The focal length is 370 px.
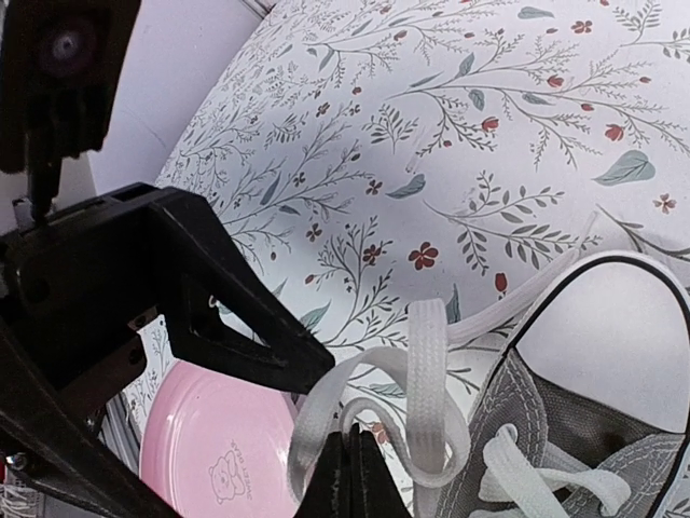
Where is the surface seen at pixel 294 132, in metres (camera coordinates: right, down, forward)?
(-0.050, -0.121, 0.341)

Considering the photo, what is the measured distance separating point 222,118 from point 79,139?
1.517 ft

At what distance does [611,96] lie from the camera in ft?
0.520

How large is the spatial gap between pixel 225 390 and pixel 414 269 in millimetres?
157

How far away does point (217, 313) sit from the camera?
141 millimetres

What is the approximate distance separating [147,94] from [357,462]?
2.406 feet

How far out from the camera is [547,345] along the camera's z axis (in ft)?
0.355

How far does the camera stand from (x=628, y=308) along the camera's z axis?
95 mm

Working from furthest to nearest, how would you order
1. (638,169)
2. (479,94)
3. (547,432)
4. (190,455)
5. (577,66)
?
(190,455)
(479,94)
(577,66)
(638,169)
(547,432)

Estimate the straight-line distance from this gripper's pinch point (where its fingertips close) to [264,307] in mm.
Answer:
47

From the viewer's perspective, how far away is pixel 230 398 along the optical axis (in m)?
0.237

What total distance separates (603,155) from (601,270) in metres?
0.087

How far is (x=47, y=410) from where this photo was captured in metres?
0.052

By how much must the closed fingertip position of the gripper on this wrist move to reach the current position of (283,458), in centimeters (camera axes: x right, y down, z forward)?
(-3.9, 6.7, 10.1)

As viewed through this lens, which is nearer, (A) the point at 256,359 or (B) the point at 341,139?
(A) the point at 256,359

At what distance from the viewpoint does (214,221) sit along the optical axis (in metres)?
0.119

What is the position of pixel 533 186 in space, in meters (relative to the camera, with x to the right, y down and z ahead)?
(0.098, -0.037, 0.174)

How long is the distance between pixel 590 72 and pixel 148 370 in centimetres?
47.0

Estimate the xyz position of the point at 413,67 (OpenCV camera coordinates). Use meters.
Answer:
(0.055, -0.155, 0.272)

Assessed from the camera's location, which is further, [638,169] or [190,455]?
[190,455]

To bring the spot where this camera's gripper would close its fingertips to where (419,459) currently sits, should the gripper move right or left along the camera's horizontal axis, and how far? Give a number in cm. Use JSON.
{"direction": "right", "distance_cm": 1.7}

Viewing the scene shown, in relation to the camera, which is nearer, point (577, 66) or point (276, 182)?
point (577, 66)

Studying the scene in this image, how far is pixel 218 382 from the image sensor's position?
0.813ft

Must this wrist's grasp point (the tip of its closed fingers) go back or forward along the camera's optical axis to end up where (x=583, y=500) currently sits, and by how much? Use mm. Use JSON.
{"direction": "back", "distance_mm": 22}

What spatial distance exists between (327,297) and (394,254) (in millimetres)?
52

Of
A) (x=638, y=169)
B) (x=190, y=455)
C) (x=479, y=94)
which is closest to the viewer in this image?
(x=638, y=169)

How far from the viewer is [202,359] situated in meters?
0.134
